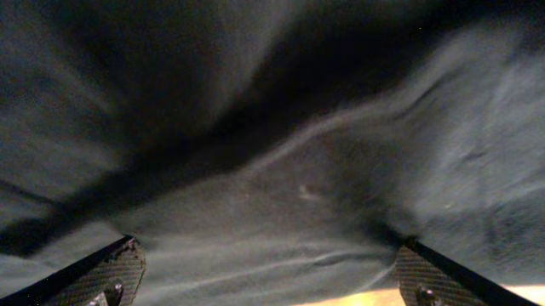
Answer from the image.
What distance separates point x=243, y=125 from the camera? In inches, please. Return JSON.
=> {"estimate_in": 2.6}
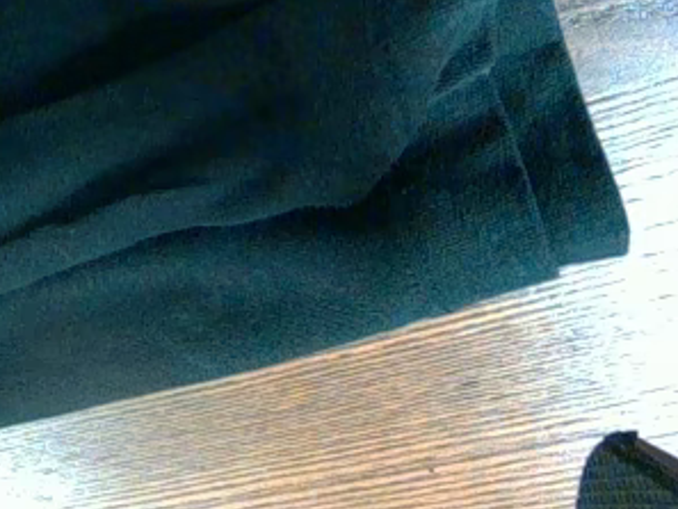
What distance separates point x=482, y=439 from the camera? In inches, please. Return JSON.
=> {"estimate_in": 6.7}
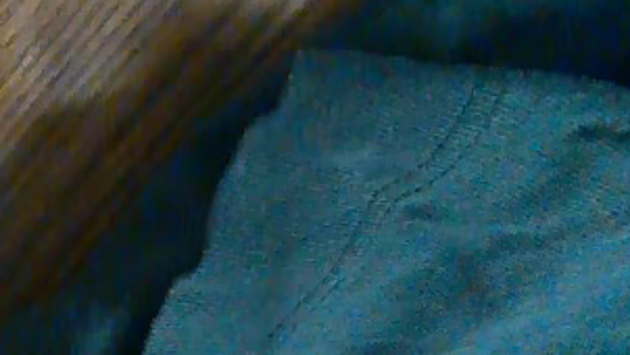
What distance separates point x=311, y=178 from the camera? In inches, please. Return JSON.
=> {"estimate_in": 3.9}
